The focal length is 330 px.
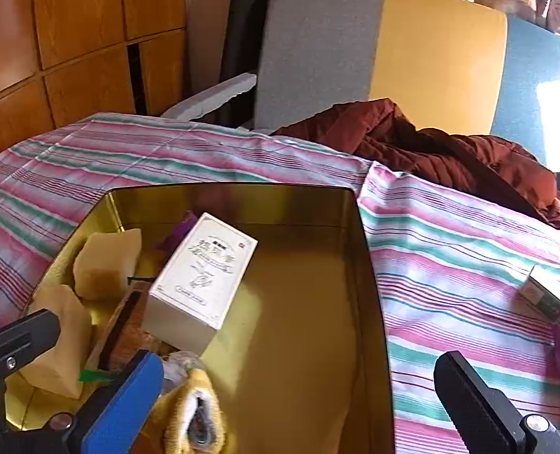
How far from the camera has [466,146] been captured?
20.56 inches

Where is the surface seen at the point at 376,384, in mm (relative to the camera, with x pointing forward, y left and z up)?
(187, -62, -102)

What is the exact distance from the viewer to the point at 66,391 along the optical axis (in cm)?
18.2

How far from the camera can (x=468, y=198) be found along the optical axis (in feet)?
1.387

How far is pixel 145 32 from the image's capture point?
1052 millimetres

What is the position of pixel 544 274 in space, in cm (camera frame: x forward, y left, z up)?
(26.7, -28.8, -4.4)

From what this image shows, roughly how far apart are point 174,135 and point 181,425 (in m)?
0.539

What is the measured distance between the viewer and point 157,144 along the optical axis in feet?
1.815

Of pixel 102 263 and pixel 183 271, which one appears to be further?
pixel 102 263

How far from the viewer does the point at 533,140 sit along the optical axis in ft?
2.418

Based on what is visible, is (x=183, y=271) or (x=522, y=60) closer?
(x=183, y=271)

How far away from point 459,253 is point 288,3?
0.967m

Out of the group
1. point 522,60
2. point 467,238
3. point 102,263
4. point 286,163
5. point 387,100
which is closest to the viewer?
point 102,263

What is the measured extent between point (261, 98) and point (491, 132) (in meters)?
0.744

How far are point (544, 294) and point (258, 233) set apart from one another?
1.054 feet

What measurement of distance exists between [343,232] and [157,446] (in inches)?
10.36

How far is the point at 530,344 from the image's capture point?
0.233 m

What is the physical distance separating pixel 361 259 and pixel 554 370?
0.231 metres

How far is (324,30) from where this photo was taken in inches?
34.53

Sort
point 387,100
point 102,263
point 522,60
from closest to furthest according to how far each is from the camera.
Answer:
point 102,263
point 387,100
point 522,60

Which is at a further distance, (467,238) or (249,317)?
(467,238)

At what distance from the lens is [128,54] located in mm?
1022

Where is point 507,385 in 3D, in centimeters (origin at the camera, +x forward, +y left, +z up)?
(20.2, -19.4, -13.1)
